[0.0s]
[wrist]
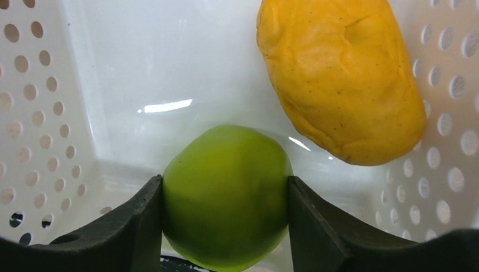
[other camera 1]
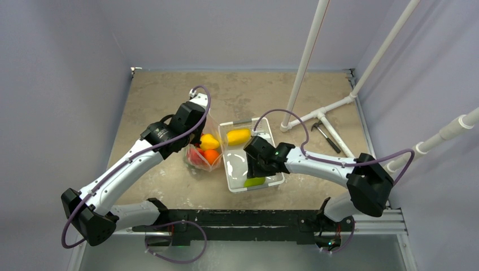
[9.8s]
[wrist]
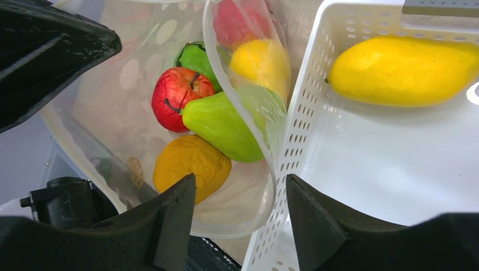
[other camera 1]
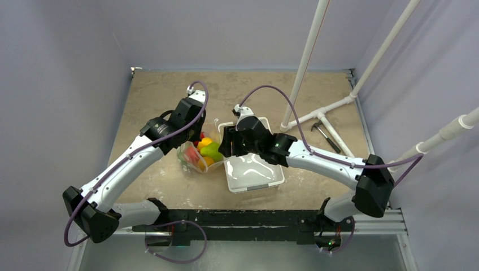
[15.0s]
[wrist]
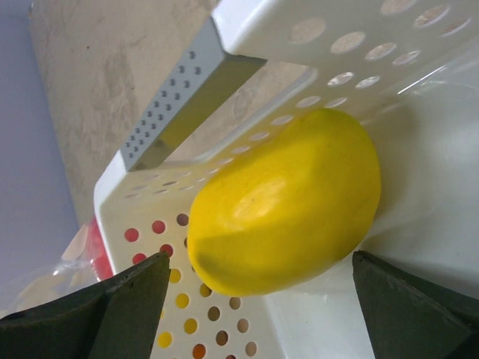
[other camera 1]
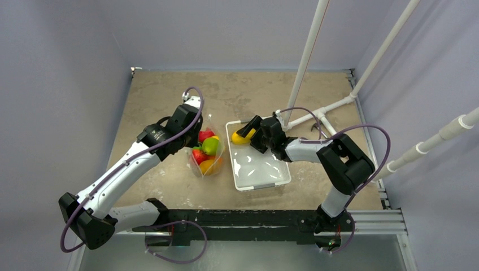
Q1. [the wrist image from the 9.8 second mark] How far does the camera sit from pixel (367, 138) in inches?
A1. 10.5 inches

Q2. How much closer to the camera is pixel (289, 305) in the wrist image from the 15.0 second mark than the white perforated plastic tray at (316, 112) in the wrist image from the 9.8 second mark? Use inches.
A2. 3.4 inches

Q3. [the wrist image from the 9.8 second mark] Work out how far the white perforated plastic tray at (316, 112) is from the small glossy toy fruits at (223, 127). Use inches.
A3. 5.1 inches

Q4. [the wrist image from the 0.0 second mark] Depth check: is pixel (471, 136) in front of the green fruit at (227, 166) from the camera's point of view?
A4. yes

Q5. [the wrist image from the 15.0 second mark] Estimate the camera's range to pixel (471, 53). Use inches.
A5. 3.8 inches

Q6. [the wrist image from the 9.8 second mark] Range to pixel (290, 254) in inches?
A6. 11.9 inches

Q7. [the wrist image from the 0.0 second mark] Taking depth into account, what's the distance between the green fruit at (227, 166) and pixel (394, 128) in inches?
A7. 2.6 inches

